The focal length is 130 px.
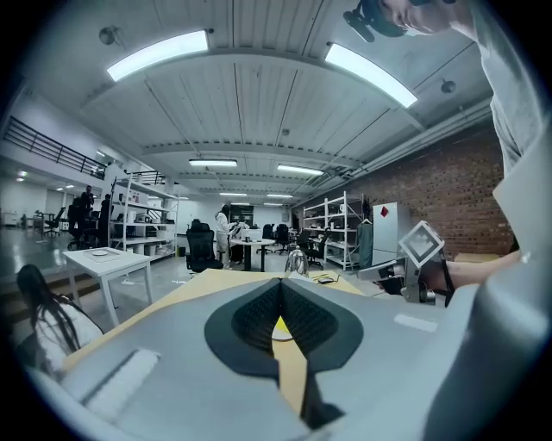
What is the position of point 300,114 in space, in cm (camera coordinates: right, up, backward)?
(37.5, 166.3, -175.7)

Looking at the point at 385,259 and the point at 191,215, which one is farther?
the point at 191,215

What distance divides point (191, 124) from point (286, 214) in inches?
182.36

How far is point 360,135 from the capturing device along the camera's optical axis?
6.788 ft

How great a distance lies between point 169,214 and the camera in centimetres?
355.1

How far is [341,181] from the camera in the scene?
401.9cm

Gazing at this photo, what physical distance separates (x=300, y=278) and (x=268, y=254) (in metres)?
4.219

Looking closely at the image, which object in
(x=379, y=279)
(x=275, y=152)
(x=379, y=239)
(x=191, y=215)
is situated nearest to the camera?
(x=379, y=279)

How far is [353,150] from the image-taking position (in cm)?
260.7

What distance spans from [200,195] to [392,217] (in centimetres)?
607.3

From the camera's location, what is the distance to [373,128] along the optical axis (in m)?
1.799

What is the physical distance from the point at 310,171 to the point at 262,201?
104.73 inches

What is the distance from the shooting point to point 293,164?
352.7 centimetres

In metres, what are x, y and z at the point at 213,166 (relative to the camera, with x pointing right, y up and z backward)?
(-1.975, 1.561, -3.643)

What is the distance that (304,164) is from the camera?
11.699ft

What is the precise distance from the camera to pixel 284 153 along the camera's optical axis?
2.709 metres

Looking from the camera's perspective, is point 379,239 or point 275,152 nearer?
point 379,239

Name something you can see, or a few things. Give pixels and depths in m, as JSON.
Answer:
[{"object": "corn cob", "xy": [280, 327], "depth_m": 0.360}]
